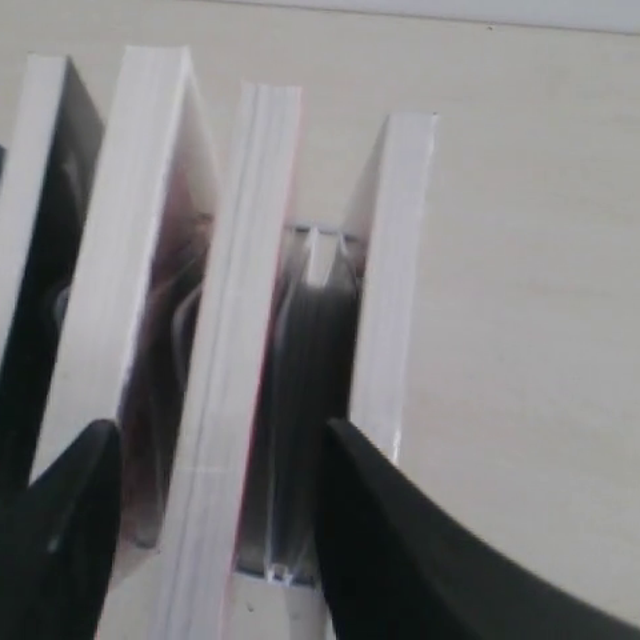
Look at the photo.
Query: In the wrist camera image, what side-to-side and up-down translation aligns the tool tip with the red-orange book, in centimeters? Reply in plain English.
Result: Shift 0.6 cm right and 0.8 cm up.
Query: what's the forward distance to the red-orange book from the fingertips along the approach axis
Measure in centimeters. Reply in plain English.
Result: It's 4.2 cm.
